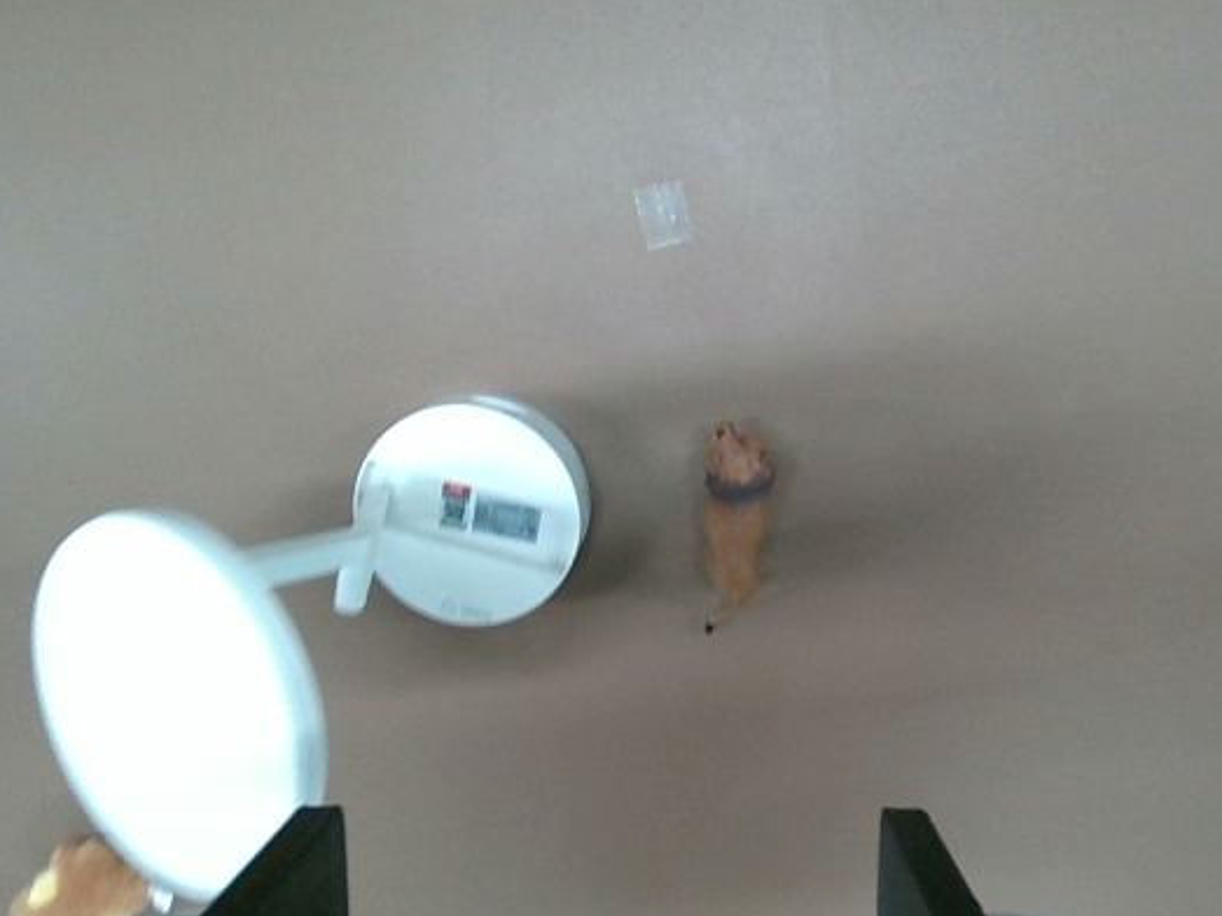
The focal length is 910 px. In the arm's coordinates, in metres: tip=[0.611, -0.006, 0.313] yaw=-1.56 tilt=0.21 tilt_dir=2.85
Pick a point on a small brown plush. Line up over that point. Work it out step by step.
Small brown plush: at (741, 477)
Going straight down, the gripper lands at: (691, 430)
Offset right in the picture: about 0.025 m
Offset up in the picture: about -0.006 m
Picture right, in the arm's axes = (cos(yaw), sin(yaw)) = (cos(-1.56), sin(-1.56)) = (0.011, -1.000)
Picture up, in the arm's axes = (-sin(yaw), cos(yaw)) = (1.000, 0.011)
Move = offset right * picture right + offset up * picture up = 0.025 * (0.011, -1.000) + (-0.006) * (1.000, 0.011) = (-0.006, -0.025) m
New position = tip + move = (0.611, -0.006) + (-0.006, -0.025) = (0.605, -0.031) m
Distance to move = sqrt((-0.006)^2 + (-0.025)^2) = 0.026 m
Lined up to begin with (within 0.02 m)? 0.026 >= 0.02, so no
